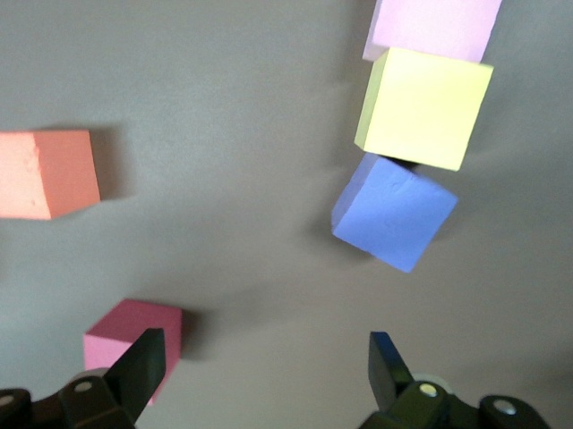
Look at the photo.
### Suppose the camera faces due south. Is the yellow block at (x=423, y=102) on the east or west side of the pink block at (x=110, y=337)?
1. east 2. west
2.

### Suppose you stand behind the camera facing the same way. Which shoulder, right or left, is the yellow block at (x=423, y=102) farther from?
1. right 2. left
2.

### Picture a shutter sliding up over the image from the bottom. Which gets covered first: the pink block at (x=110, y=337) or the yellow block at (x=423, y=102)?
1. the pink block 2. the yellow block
1.

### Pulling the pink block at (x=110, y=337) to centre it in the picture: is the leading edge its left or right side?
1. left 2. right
2.

